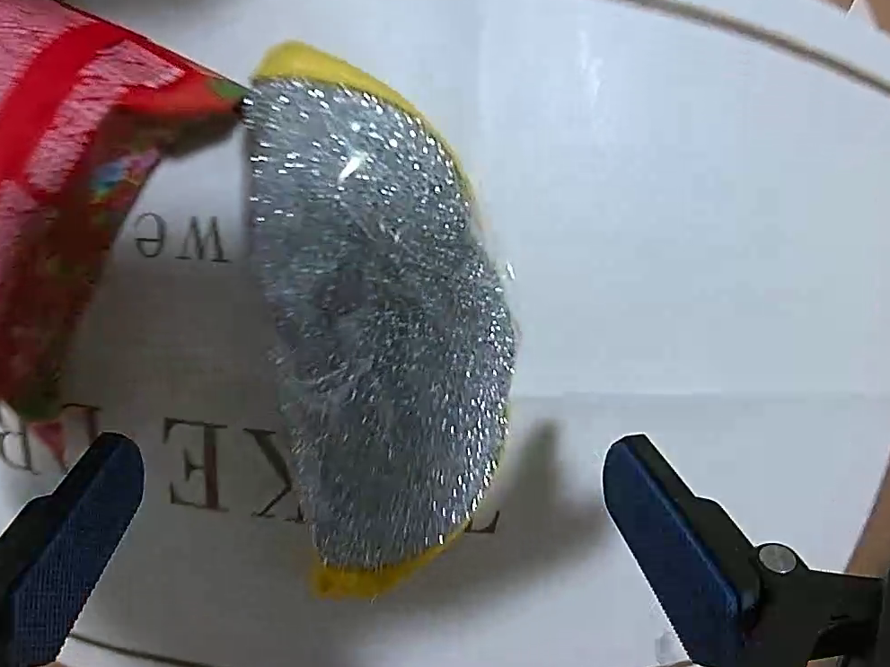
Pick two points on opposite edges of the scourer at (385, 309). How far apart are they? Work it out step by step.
True size: about 5.6 cm
Endpoints: (272, 331), (505, 286)
Size in the image = sqrt((505 - 272)^2 + (331 - 286)^2) = 237 px
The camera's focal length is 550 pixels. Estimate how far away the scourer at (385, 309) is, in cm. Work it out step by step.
Depth = focal length * true size / size in the image = 550 * 5.6 / 237 = 13.0 cm
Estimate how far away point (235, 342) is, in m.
0.148
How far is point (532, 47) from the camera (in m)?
0.136
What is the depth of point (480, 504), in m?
0.154
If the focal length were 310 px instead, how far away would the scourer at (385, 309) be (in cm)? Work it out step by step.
Depth = focal length * true size / size in the image = 310 * 5.6 / 237 = 7.3 cm
